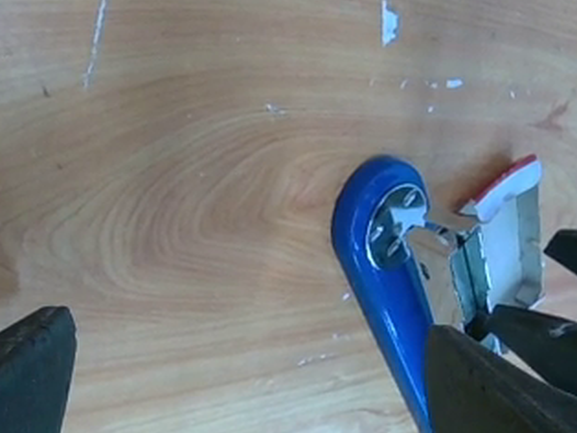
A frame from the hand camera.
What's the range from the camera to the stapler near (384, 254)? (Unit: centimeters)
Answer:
22.6 cm
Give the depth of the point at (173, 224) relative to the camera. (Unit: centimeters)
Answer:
17.9 cm
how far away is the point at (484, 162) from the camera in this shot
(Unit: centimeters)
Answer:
27.1 cm
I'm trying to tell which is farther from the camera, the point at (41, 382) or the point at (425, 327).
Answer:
the point at (425, 327)
